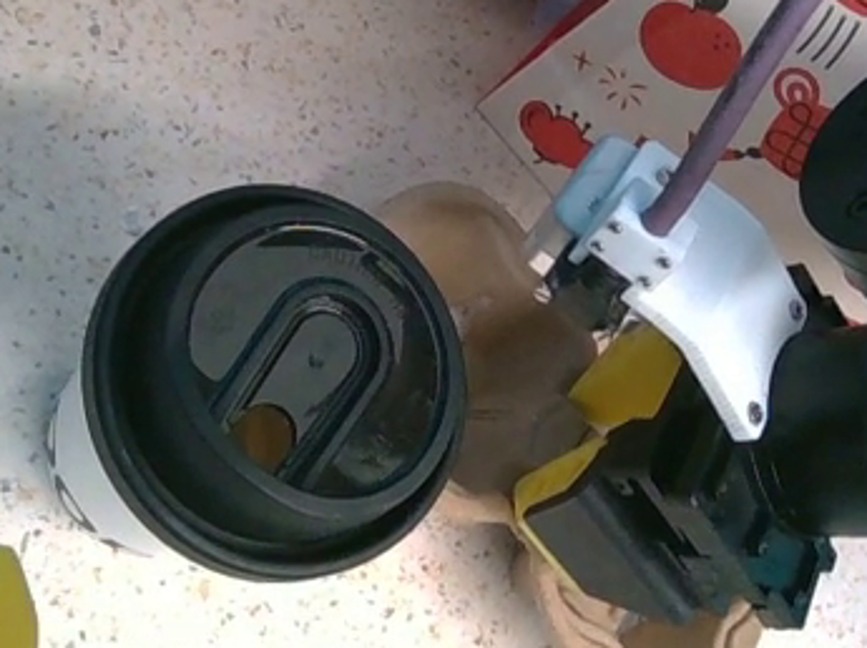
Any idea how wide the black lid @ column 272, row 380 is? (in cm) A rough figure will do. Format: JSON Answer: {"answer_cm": 8}
